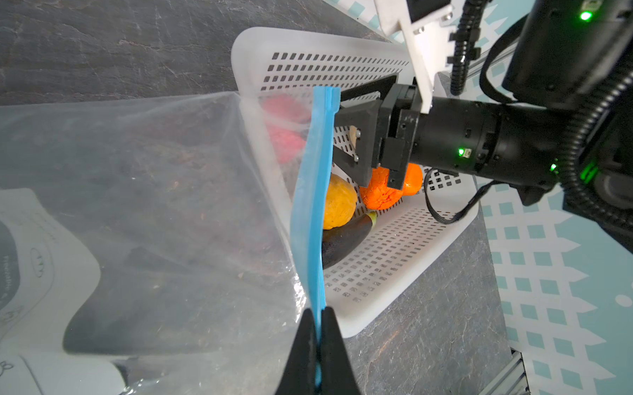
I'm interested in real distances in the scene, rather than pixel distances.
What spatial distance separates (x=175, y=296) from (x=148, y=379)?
0.062 metres

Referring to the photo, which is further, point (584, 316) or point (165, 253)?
point (584, 316)

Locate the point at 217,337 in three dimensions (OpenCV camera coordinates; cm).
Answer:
(-9.9, 13.0, 24.1)

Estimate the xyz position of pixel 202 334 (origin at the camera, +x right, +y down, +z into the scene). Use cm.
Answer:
(-11.0, 12.4, 23.4)

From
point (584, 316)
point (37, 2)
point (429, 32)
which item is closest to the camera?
point (429, 32)

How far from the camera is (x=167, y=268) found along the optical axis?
0.226 metres

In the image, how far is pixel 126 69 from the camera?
231 millimetres

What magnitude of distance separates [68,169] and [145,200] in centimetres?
5.9

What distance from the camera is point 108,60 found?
0.734 ft

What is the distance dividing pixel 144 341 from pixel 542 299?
0.784 m

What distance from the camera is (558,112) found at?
0.160 meters

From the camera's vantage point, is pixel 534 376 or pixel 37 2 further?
pixel 534 376

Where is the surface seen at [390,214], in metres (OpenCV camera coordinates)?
(0.127, 0.026, 0.406)

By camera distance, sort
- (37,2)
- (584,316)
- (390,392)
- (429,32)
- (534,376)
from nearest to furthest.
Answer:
(429,32), (37,2), (390,392), (584,316), (534,376)

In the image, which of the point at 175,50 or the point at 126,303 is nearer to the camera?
the point at 126,303

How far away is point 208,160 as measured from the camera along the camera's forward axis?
0.262 metres

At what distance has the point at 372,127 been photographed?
6.93 inches

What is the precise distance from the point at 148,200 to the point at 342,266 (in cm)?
21.9

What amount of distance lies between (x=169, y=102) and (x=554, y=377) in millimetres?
907

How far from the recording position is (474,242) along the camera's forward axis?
0.576 metres

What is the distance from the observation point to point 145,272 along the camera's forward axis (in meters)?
0.216

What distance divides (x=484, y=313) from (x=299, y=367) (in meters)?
0.642

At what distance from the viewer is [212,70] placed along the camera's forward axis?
280 mm
